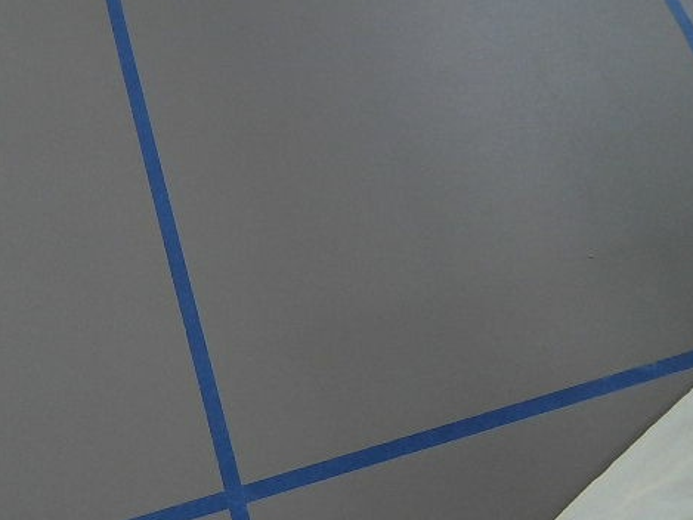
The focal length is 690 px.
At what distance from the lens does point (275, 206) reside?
0.45m

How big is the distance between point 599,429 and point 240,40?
0.35m

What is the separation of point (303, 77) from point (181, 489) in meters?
0.28

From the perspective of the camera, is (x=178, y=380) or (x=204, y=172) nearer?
(x=178, y=380)

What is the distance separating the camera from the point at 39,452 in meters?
0.38

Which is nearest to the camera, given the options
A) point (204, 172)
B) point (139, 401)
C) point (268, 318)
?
point (139, 401)

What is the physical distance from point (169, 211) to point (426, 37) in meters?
0.22

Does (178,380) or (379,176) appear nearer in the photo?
(178,380)

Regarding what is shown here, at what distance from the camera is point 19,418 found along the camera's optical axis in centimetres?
38.3

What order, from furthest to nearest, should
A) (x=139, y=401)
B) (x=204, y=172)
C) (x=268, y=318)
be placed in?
(x=204, y=172)
(x=268, y=318)
(x=139, y=401)

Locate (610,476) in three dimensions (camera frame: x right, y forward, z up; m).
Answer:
(0.155, 0.409, -0.127)

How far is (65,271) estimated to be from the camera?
41.6 centimetres

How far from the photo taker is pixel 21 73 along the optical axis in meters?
0.46

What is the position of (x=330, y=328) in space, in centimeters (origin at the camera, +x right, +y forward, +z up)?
(-1.0, 42.2, -4.2)

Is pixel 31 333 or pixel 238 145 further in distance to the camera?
pixel 238 145

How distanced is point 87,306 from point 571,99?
355mm

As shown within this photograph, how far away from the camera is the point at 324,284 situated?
0.43 metres

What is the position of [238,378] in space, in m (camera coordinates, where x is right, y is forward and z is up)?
(-0.064, 0.406, -0.071)

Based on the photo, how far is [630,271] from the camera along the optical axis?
0.46 metres

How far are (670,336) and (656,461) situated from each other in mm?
80

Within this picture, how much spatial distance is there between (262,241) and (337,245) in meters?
0.05

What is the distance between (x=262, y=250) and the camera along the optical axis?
43.5cm

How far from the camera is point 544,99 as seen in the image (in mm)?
495
